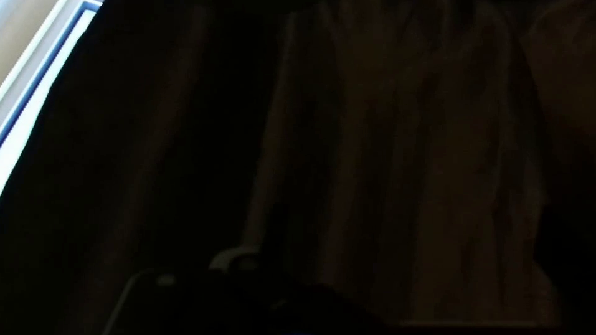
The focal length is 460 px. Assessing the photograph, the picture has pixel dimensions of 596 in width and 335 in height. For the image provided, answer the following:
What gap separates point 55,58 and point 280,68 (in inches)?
11.79

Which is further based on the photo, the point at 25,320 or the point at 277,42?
the point at 277,42

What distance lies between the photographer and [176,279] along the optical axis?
0.109m

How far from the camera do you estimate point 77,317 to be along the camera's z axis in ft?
1.282

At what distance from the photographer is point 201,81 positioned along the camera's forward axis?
1.637 feet

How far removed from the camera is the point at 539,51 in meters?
0.597

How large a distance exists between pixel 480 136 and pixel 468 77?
0.249 ft

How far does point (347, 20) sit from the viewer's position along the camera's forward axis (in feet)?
1.777

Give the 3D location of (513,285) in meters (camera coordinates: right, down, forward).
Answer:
(0.218, 0.119, 0.449)

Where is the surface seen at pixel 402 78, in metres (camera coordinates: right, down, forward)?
(0.124, -0.105, 0.536)

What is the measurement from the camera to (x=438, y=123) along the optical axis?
0.519 m

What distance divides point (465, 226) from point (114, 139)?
0.362 meters

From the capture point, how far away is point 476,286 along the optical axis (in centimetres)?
44.8

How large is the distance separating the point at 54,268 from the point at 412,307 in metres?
0.321

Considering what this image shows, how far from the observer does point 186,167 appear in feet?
1.504

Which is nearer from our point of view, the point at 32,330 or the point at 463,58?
the point at 32,330

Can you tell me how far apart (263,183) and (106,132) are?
0.153 meters

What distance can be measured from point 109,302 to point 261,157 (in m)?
0.188

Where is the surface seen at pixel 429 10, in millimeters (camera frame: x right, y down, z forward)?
(160, -191, 548)

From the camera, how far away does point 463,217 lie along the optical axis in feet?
1.565
